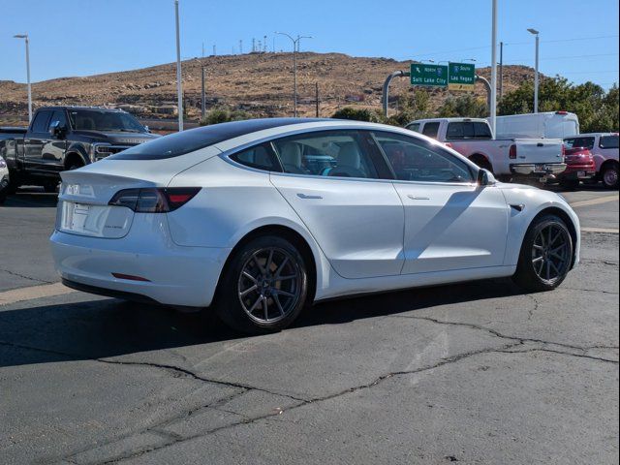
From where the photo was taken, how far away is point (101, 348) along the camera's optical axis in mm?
5461

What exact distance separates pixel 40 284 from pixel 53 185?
11601 millimetres

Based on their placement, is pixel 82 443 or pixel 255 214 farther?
pixel 255 214

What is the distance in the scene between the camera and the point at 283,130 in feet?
20.0

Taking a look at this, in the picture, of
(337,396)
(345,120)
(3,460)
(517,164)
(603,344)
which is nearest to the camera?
(3,460)

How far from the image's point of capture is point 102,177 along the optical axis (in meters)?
5.60

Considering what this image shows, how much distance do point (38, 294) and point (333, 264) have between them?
10.4ft

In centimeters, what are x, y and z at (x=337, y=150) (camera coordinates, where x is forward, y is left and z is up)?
(627, -23, 69)

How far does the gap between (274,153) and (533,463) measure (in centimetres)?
327

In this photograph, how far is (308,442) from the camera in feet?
12.5

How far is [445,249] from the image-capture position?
21.3ft

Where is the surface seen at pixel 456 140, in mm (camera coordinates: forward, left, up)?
(22594, -4455, 2779)

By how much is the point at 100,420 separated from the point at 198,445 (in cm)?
67

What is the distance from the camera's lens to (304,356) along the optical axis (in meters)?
5.20

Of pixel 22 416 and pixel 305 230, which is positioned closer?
pixel 22 416

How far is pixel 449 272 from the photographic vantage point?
6543 millimetres

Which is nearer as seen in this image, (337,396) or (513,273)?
(337,396)

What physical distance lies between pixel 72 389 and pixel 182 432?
3.37 feet

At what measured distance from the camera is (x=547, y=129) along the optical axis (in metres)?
30.3

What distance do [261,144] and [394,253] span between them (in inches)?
56.2

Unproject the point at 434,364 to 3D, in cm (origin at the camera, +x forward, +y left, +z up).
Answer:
(499, -83, -89)

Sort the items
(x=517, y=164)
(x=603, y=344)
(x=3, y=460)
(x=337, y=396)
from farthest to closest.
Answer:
(x=517, y=164)
(x=603, y=344)
(x=337, y=396)
(x=3, y=460)

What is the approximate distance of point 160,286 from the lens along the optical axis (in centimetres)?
531
